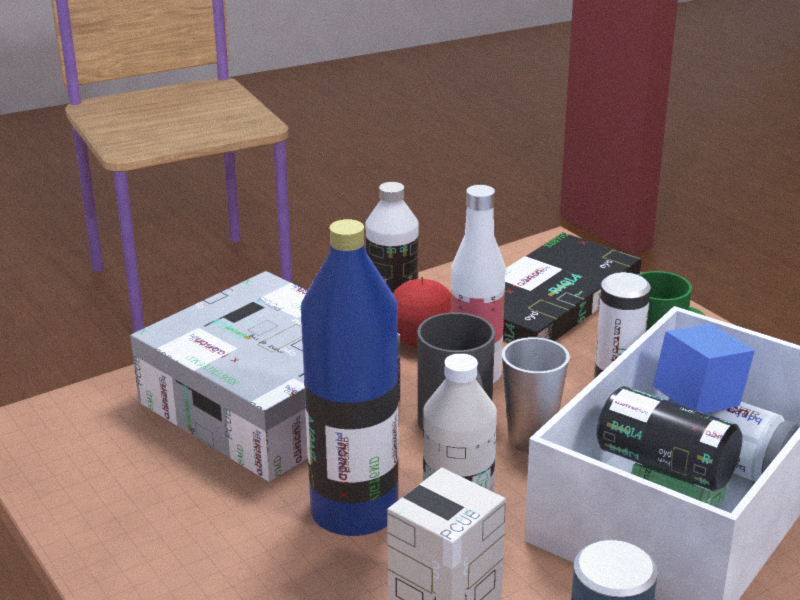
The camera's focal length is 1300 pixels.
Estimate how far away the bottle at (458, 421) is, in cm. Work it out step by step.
Physical size ≈ 6.7 cm
Edge pixels: (423, 421), (495, 423)
Size in pixels = √((495 − 423)² + (423 − 421)²) = 72 px
Distance = focal length × physical size / size in pixels = 1300 × 6.7 / 72 = 121.0 cm
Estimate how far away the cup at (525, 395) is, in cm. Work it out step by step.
Physical size ≈ 5.7 cm
Edge pixels: (505, 395), (561, 395)
Size in pixels = 561 − 505 = 56 px
Distance = focal length × physical size / size in pixels = 1300 × 5.7 / 56 = 132.3 cm
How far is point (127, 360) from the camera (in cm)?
300.0
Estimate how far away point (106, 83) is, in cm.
447.2
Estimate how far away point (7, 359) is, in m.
3.006
